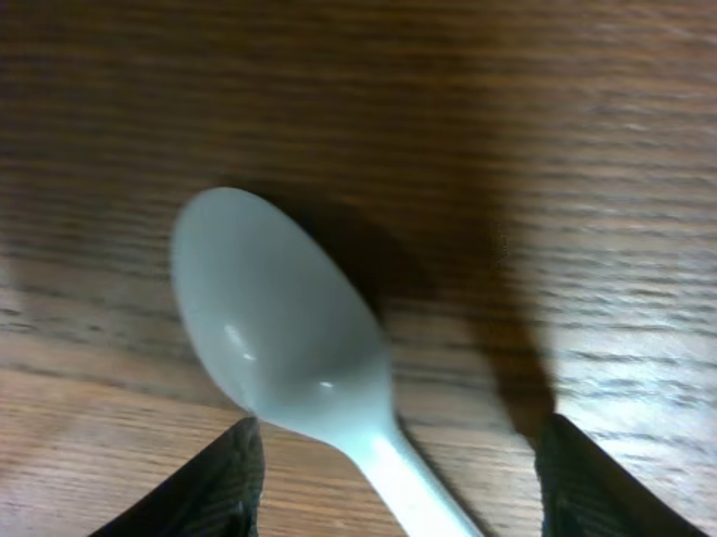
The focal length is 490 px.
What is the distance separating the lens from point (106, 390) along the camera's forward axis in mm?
109

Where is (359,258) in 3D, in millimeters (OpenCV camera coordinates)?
(0, -2, 89)

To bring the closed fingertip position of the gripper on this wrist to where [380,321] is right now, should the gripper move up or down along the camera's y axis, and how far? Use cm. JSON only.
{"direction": "up", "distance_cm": 2.4}

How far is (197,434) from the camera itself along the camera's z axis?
0.110m

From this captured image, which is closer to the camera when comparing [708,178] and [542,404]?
[708,178]

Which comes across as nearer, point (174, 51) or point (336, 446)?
point (174, 51)

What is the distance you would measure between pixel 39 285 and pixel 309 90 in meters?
0.069

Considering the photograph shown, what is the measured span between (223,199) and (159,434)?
0.197 feet

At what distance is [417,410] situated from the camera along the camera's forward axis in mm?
99

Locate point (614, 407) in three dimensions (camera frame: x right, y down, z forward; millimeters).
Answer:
(50, 28, 92)

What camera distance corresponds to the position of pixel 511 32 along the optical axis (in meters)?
0.071

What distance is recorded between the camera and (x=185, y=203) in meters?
0.090

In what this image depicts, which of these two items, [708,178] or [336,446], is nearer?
[708,178]

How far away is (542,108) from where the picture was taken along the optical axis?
7.5 centimetres

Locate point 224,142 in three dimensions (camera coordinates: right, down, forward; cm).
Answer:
(-2.3, -2.2, 8.5)

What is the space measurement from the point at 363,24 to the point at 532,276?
5.1cm

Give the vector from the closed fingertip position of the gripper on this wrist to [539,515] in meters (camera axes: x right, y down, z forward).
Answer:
(0.035, 0.020, 0.010)

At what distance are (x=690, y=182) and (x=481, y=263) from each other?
0.036m

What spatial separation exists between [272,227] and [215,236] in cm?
1.1

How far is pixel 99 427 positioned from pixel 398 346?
0.239ft

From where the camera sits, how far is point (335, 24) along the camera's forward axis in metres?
0.075

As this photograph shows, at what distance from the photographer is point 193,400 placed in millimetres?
107

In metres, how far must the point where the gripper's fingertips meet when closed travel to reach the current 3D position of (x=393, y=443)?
0.006

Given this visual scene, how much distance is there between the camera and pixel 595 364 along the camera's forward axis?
8.9cm

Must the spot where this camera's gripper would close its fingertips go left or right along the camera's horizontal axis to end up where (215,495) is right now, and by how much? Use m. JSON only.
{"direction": "left", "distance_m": 0.027}
